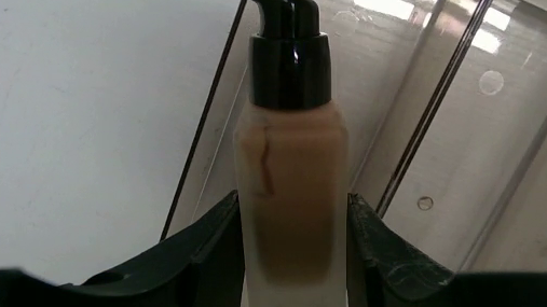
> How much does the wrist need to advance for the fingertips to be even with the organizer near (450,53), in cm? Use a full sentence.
Along where the gripper points, the separation between its tips and the organizer near (450,53) is 8.9 cm.
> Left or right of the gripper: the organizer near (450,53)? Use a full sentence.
To center on the organizer near (450,53), the arm must translate right.
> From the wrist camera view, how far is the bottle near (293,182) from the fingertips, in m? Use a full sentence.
From the end effector fingertips to the bottle near (293,182) it is 0.030 m.
